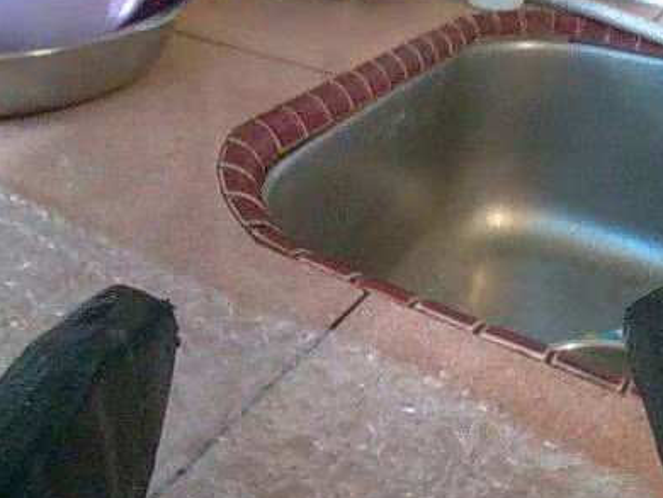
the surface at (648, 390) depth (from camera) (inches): 4
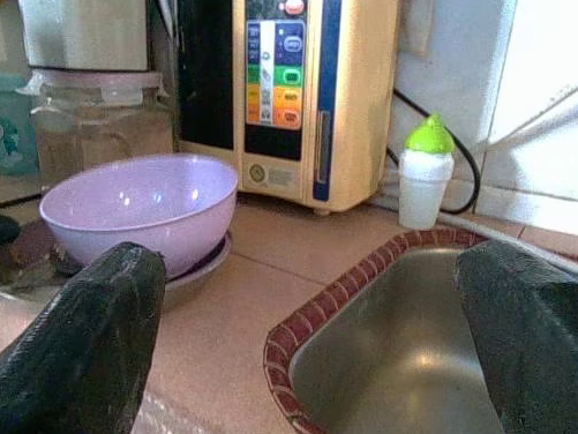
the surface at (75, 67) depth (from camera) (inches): 17
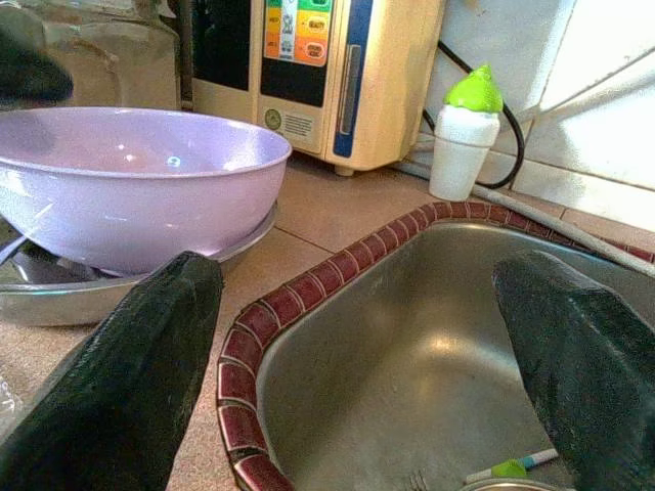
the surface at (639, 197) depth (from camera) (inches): 15
